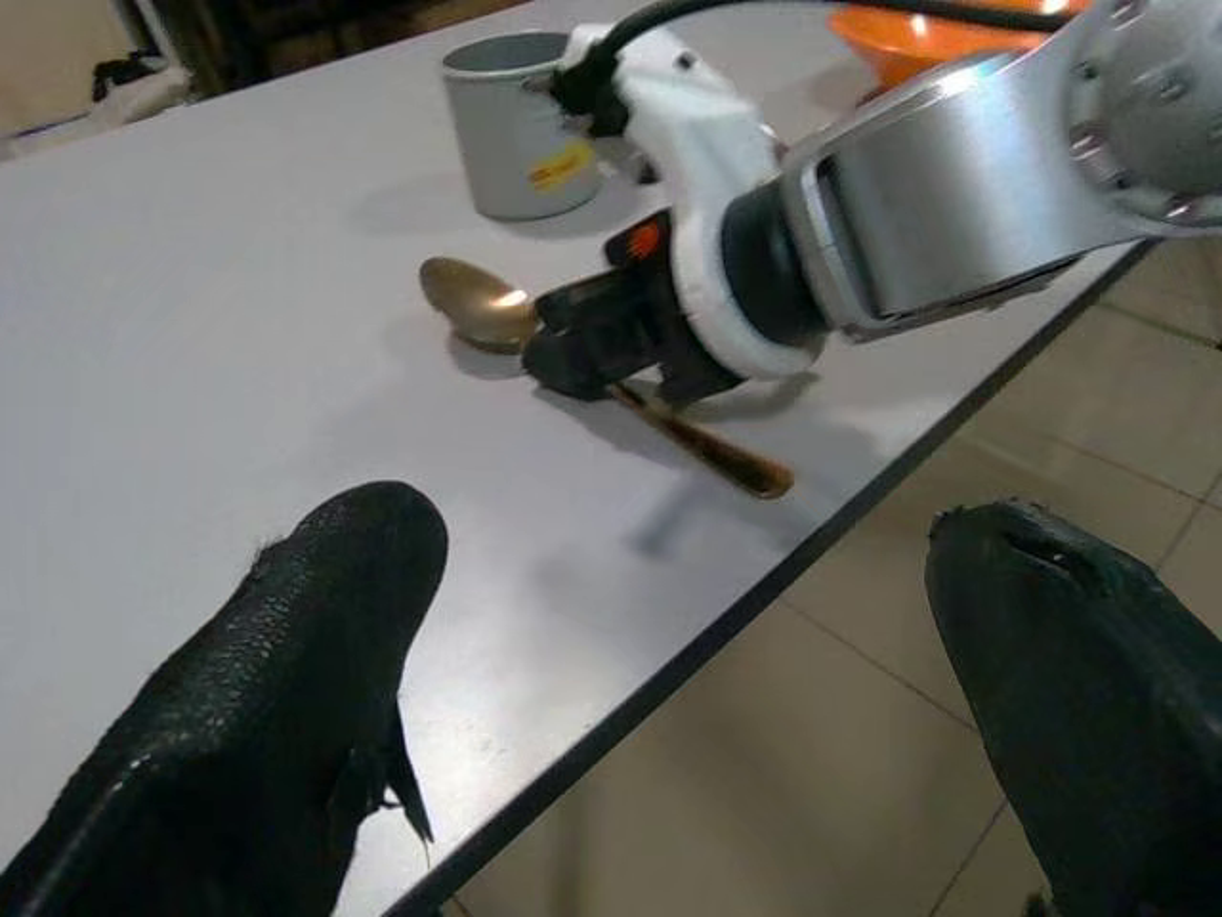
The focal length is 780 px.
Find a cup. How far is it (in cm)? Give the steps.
Location: (531, 170)
Edge pixels: (501, 37), (541, 216)
Span in pixels = sqrt((541 - 501)**2 + (216 - 37)**2) = 183 px
Real span ~ 9.4 cm
Depth = focal length * real span / span in pixels = 780 * 9.4 / 183 = 40.1 cm
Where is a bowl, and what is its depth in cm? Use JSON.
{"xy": [902, 46], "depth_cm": 47.3}
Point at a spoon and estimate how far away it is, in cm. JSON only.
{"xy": [489, 314], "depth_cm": 32.3}
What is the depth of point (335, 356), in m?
0.347
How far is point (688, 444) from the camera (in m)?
0.283
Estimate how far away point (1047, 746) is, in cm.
7.5
